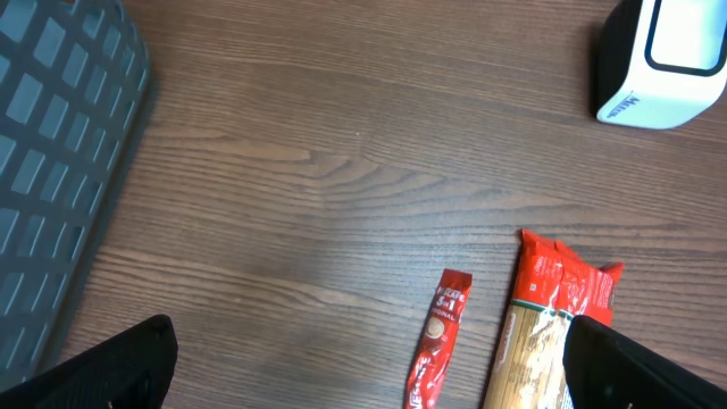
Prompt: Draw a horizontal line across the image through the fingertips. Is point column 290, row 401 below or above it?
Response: below

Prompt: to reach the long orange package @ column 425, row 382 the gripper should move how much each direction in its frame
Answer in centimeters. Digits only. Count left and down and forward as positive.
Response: -5.0, 19.4, 13.9

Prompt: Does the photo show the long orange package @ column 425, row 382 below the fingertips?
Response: yes

